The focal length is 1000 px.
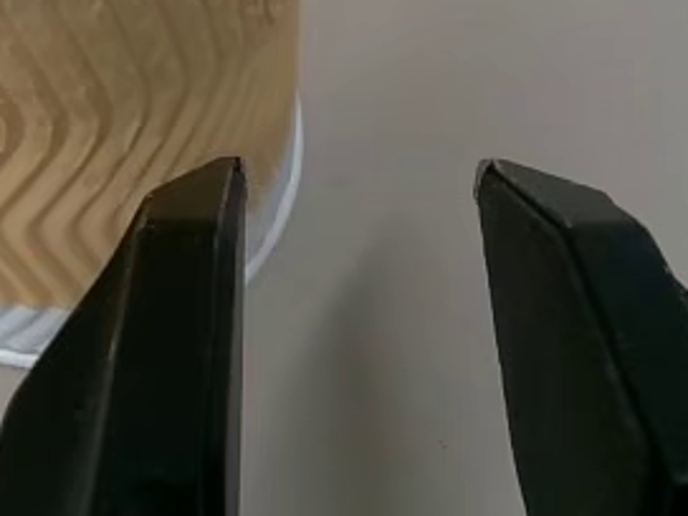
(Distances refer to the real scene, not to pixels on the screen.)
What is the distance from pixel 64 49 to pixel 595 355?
47mm

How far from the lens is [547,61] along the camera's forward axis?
157mm

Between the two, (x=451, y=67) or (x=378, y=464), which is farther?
(x=451, y=67)

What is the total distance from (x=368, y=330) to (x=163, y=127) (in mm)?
53

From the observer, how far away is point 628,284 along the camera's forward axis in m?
0.078

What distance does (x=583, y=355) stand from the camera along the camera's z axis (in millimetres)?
77

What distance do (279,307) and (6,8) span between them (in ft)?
0.225

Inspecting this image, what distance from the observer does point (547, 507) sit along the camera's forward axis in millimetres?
94

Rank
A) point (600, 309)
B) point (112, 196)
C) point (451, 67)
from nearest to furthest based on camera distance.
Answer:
point (600, 309), point (112, 196), point (451, 67)

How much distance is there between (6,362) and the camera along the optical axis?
0.126 meters

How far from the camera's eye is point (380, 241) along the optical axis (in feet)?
0.459

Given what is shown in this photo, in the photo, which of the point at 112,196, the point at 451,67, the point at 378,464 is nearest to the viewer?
the point at 112,196

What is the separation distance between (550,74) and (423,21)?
0.84 inches

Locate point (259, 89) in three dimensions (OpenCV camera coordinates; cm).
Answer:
(-0.9, -1.7, 10.1)

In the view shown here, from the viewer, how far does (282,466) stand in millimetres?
128

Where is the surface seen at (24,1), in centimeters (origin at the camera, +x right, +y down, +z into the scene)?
(-2.4, -2.0, 7.3)

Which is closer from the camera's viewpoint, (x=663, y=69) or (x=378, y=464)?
(x=378, y=464)

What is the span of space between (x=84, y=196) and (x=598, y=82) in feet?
0.303

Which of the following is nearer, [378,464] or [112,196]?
[112,196]

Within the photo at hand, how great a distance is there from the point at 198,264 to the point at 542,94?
81mm

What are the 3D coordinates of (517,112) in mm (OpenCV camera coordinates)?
(26, -22, 152)

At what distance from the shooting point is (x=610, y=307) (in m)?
0.076

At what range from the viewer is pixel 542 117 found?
15.3 centimetres
